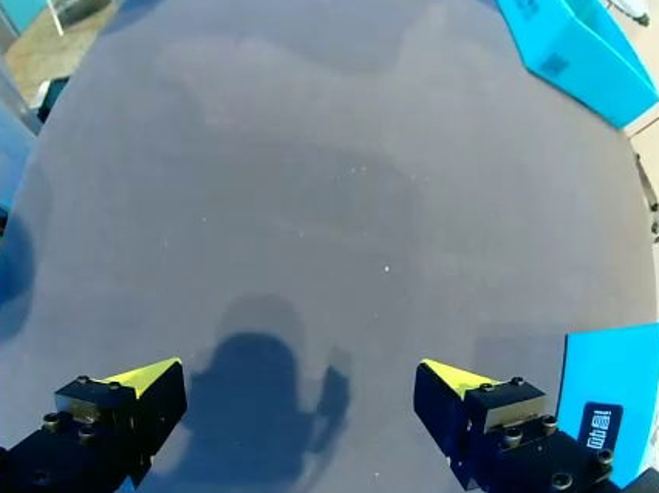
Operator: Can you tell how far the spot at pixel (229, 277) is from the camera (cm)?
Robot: 25.5
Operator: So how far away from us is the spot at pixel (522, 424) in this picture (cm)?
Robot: 6.7
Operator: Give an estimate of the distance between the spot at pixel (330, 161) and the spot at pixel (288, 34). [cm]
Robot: 18.7
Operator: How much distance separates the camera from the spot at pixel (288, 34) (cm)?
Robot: 33.2
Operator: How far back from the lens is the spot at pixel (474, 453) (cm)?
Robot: 6.9
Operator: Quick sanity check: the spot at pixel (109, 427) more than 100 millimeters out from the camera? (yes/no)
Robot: no
